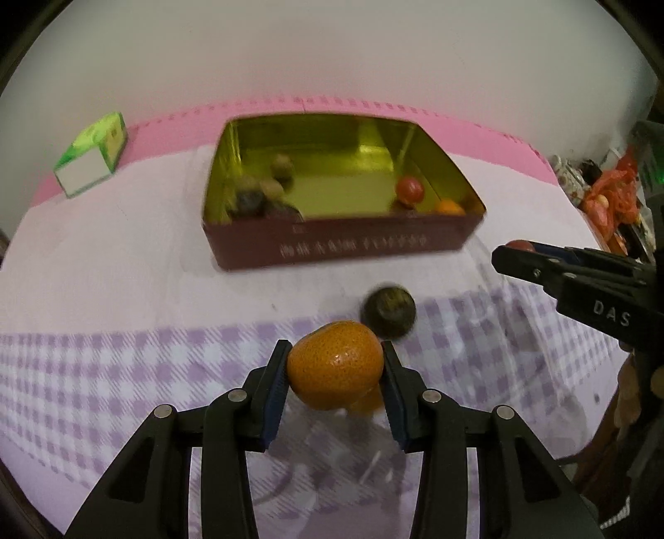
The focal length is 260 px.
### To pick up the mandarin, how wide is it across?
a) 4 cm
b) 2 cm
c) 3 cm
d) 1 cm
a

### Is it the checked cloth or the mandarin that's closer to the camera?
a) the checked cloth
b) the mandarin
b

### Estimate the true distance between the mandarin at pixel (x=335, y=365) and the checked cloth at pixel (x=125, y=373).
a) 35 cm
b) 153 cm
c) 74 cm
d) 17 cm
d

